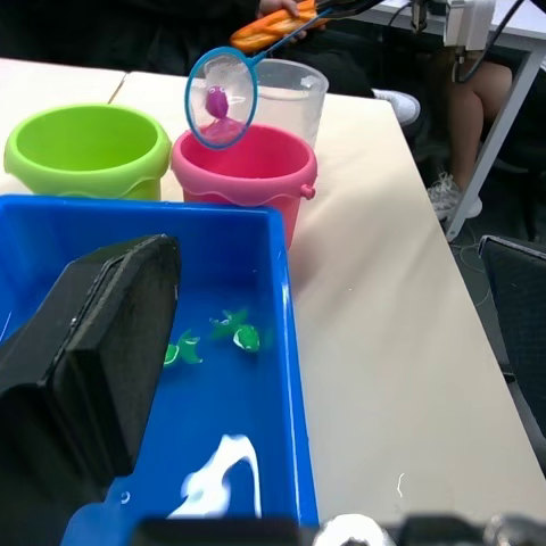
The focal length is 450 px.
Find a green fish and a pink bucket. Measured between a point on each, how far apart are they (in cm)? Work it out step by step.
Green fish: at (184, 349), depth ~ 28.5 cm
Pink bucket: at (266, 165), depth ~ 38.5 cm
Gap in the image plane ~ 14.9 cm
Depth gap = 38.5 - 28.5 = 10.0 cm
Total distance = sqrt(gap in the image plane**2 + depth gap**2) = sqrt(14.9**2 + 10.0**2) = 17.9 cm
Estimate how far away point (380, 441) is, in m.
0.273
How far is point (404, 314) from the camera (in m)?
0.361
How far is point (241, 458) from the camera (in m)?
0.240
